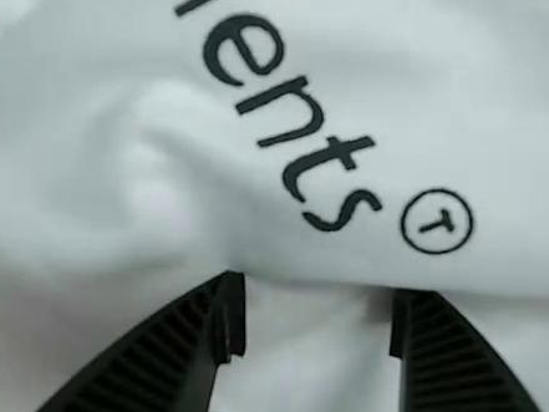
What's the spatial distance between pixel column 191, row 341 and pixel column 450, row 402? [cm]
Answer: About 4.8 centimeters.
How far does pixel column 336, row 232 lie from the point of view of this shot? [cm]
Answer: About 12.2 centimeters from the camera.
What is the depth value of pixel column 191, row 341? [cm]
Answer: I'd say 10.7 centimeters.
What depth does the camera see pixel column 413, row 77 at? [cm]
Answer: Around 11.2 centimeters.
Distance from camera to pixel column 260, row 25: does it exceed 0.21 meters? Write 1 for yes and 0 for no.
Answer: 0
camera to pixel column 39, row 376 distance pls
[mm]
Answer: Somewhere near 132 millimeters.
